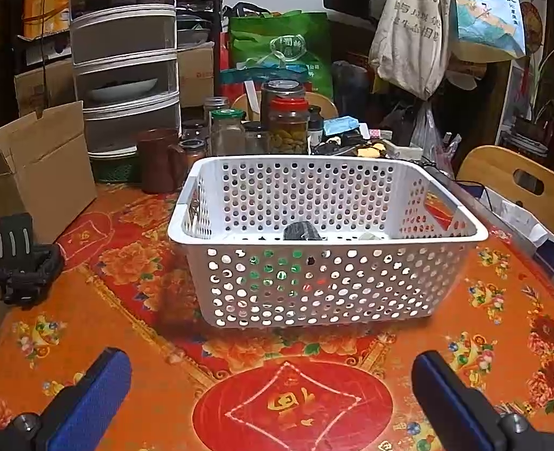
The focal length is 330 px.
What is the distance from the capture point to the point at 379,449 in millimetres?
223

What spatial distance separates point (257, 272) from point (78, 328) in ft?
0.755

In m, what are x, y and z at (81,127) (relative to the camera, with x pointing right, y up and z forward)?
(-0.359, 0.190, 0.520)

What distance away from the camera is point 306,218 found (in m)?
0.477

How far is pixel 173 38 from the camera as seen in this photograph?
0.622 metres

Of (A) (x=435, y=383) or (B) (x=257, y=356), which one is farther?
(B) (x=257, y=356)

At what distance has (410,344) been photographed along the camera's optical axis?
0.324 m

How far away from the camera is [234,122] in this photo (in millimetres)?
608

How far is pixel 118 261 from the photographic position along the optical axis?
0.431 metres

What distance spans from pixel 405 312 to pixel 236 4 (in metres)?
1.424

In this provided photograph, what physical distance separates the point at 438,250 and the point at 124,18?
649 millimetres

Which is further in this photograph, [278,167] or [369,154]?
[369,154]

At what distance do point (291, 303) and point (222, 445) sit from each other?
0.145 metres

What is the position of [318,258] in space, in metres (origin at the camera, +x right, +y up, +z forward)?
(0.034, -0.027, 0.270)

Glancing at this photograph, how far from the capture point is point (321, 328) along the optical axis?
1.135 feet

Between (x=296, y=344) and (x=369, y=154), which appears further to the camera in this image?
(x=369, y=154)

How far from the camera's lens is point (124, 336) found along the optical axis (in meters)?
0.318

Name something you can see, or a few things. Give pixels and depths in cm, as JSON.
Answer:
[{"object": "black folded holder", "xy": [22, 265], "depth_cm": 33.4}, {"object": "cardboard box", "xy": [33, 173], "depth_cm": 39.5}, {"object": "white perforated basket", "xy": [324, 286], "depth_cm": 29.0}]
